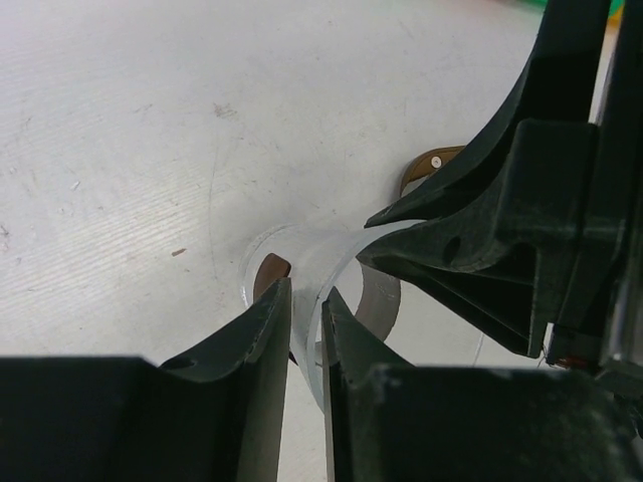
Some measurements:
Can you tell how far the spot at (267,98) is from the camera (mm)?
361

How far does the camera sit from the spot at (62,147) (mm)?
305

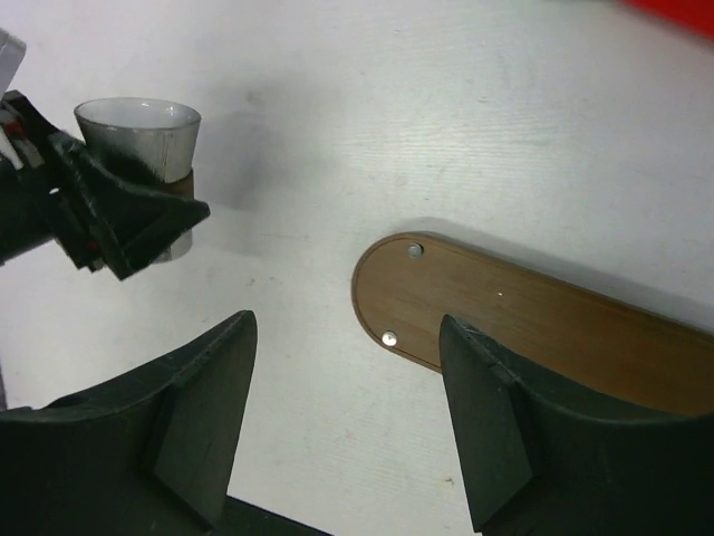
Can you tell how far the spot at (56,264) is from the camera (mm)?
560

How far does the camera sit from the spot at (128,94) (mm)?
454

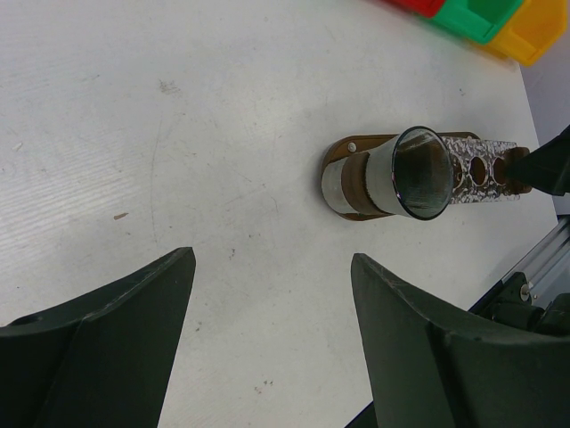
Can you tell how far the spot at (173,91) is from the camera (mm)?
335

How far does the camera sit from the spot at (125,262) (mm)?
314

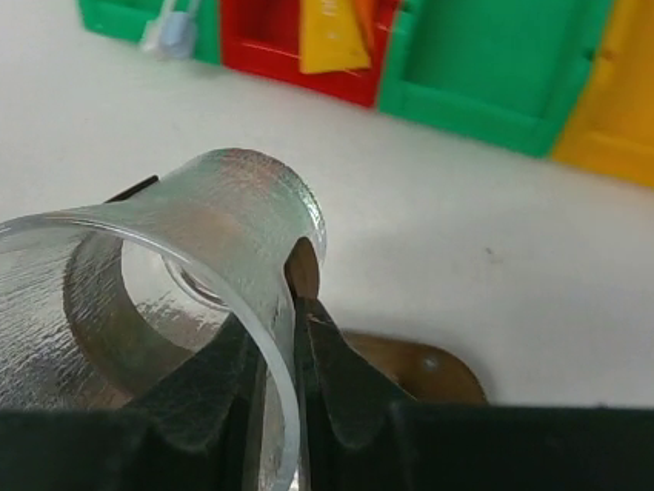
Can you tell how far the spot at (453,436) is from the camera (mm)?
33

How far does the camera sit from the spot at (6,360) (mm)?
145

